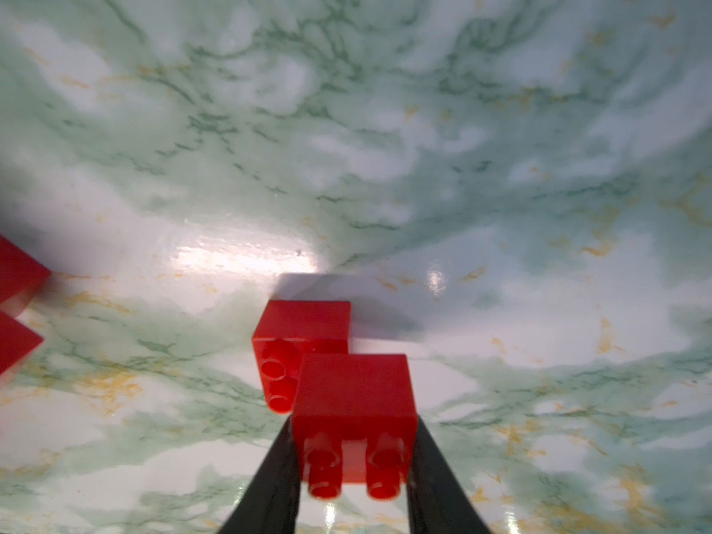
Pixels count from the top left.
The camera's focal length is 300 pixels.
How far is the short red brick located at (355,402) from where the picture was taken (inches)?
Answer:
Approx. 2.9 inches
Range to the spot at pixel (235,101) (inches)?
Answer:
Approx. 3.1 inches
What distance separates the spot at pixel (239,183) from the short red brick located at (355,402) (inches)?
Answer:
Approx. 2.6 inches
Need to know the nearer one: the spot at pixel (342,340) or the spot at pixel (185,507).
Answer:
The spot at pixel (342,340)
